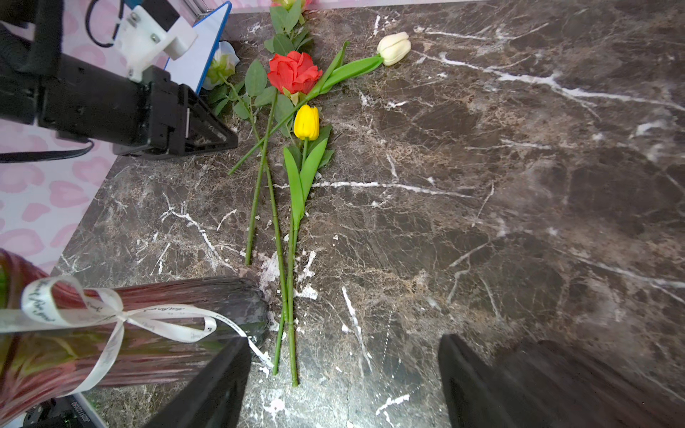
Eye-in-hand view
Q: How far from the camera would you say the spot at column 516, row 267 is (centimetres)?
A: 23.7 centimetres.
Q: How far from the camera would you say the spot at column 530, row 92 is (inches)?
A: 11.1 inches.
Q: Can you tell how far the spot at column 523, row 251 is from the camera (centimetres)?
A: 23.9 centimetres.
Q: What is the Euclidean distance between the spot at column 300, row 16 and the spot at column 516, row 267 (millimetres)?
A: 511 millimetres.
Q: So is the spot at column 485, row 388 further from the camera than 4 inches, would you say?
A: Nope.
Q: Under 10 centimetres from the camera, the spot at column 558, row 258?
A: Nope.
